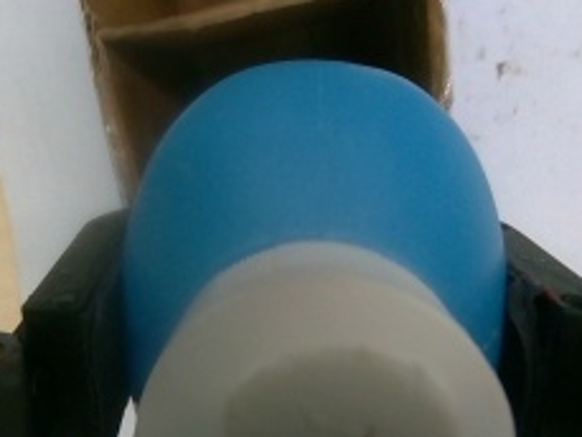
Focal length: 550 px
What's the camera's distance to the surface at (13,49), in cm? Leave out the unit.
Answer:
32.1
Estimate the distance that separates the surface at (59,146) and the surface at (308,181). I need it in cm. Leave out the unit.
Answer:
30.2
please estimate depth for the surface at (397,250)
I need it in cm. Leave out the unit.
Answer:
7.4
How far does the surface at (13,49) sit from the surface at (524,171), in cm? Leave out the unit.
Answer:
31.3
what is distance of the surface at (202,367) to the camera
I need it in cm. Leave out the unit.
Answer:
5.6
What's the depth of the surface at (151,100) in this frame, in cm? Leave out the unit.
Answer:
20.5
